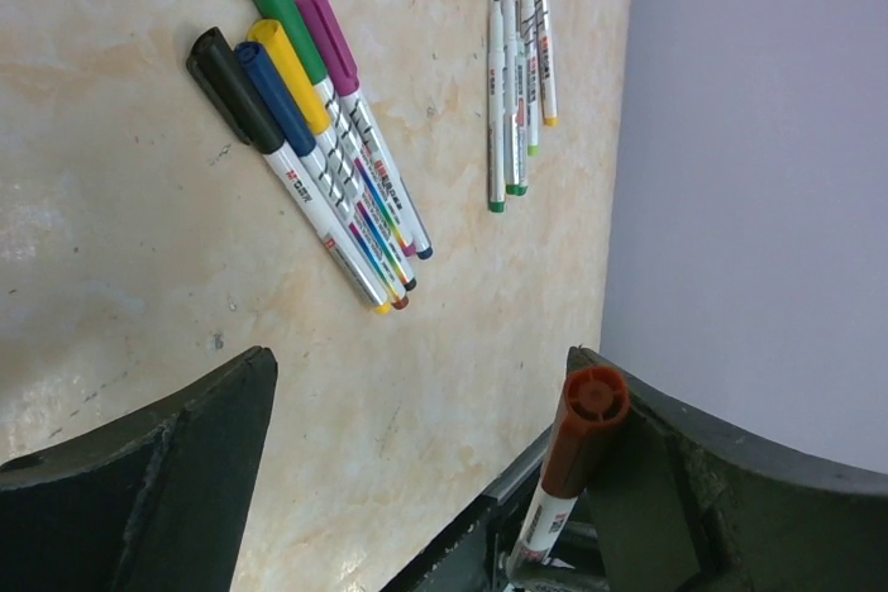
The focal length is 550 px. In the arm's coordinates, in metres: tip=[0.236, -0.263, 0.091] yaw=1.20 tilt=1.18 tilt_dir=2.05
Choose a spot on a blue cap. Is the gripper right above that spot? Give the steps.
Blue cap: pixel (254, 61)
Where the gripper would land: (224, 330)
Gap right in the picture ≈ 0.003 m
Gap up in the picture ≈ 0.089 m
Picture right, in the arm's axes = (cos(yaw), sin(yaw)) = (cos(1.20), sin(1.20)) = (0.362, 0.932)
Picture up, in the arm's axes = (-sin(yaw), cos(yaw)) = (-0.932, 0.362)
Move = gap right × picture right + gap up × picture up = 0.003 × (0.362, 0.932) + 0.089 × (-0.932, 0.362) = (-0.082, 0.035) m
New position = tip + move = (0.236, -0.263) + (-0.082, 0.035) = (0.154, -0.228) m
Distance to move = √((-0.082)² + 0.035²) = 0.089 m
Lined up (within 0.02 m)? 0.089 ≥ 0.02, so no
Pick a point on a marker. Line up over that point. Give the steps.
Marker: pixel (214, 67)
Where the gripper would land: (224, 330)
Gap right in the picture ≈ -0.011 m
Gap up in the picture ≈ 0.085 m
Picture right, in the arm's axes = (cos(yaw), sin(yaw)) = (cos(1.20), sin(1.20)) = (0.362, 0.932)
Picture up, in the arm's axes = (-sin(yaw), cos(yaw)) = (-0.932, 0.362)
Move = gap right × picture right + gap up × picture up = -0.011 × (0.362, 0.932) + 0.085 × (-0.932, 0.362) = (-0.083, 0.021) m
New position = tip + move = (0.236, -0.263) + (-0.083, 0.021) = (0.153, -0.242) m
Distance to move = √((-0.083)² + 0.021²) = 0.086 m
Lined up before the move (within 0.02 m)? 0.086 ≥ 0.02, so no
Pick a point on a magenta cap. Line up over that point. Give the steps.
Magenta cap: pixel (314, 9)
Where the gripper would land: (224, 330)
Gap right in the picture ≈ 0.029 m
Gap up in the picture ≈ 0.114 m
Picture right, in the arm's axes = (cos(yaw), sin(yaw)) = (cos(1.20), sin(1.20)) = (0.362, 0.932)
Picture up, in the arm's axes = (-sin(yaw), cos(yaw)) = (-0.932, 0.362)
Move = gap right × picture right + gap up × picture up = 0.029 × (0.362, 0.932) + 0.114 × (-0.932, 0.362) = (-0.096, 0.068) m
New position = tip + move = (0.236, -0.263) + (-0.096, 0.068) = (0.140, -0.195) m
Distance to move = √((-0.096)² + 0.068²) = 0.118 m
Lined up before the move (within 0.02 m)? 0.118 ≥ 0.02, so no
